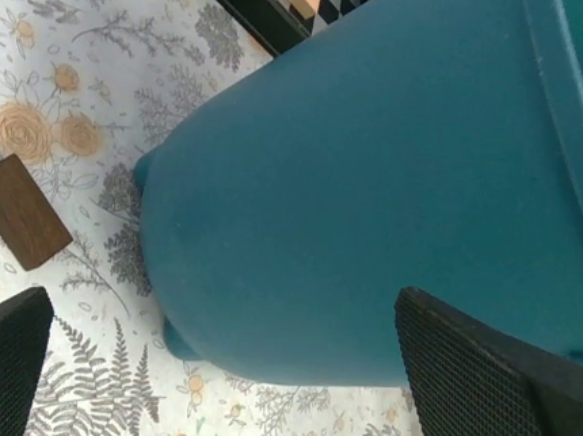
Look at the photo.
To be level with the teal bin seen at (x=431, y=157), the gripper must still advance 7.9 cm.
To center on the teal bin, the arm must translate right.
